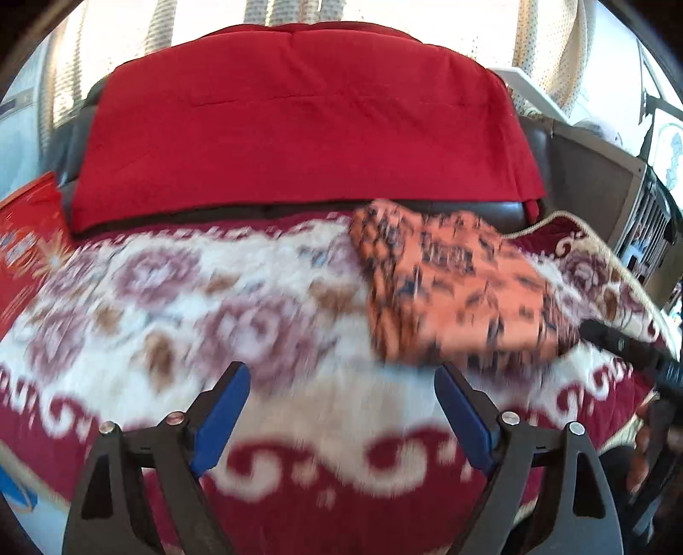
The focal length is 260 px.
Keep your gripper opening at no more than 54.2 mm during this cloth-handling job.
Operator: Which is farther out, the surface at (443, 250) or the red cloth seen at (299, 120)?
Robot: The red cloth seen at (299, 120)
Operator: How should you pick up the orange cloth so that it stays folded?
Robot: Grip all its layers together and lift slowly.
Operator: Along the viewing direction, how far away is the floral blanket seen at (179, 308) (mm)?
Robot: 253 mm
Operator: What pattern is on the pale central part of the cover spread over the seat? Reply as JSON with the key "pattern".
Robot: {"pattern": "flowers"}
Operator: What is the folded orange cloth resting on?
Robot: The folded orange cloth is resting on the floral blanket spread over the seat.
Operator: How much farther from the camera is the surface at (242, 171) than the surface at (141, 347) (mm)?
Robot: 271 mm
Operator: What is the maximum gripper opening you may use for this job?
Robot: 54.2 mm
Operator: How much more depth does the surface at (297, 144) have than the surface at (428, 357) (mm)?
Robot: 300 mm
